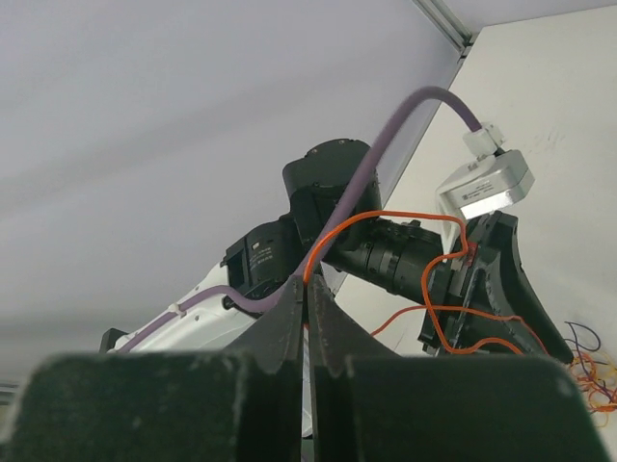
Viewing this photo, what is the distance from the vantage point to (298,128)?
75.0 centimetres

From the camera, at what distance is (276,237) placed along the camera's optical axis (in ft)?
1.066

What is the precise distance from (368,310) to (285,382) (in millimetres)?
726

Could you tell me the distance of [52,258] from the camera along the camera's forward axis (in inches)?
24.99

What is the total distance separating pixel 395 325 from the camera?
68.2 cm

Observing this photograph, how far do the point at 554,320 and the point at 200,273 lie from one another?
613 millimetres

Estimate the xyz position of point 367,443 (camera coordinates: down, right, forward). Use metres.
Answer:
(0.016, 0.005, 0.029)

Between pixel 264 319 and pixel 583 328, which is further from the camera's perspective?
pixel 583 328

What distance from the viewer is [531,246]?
1.784 feet

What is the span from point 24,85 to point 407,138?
0.712 metres

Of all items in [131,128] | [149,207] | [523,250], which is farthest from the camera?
[149,207]

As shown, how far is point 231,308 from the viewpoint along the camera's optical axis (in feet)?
1.049

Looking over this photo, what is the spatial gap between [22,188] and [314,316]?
66.5cm

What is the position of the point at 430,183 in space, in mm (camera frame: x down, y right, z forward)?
(-105, 240, 745)

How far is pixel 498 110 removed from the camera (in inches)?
26.49

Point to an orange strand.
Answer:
(388, 214)

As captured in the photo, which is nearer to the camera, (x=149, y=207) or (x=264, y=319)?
(x=264, y=319)

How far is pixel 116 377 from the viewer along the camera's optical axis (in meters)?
0.032
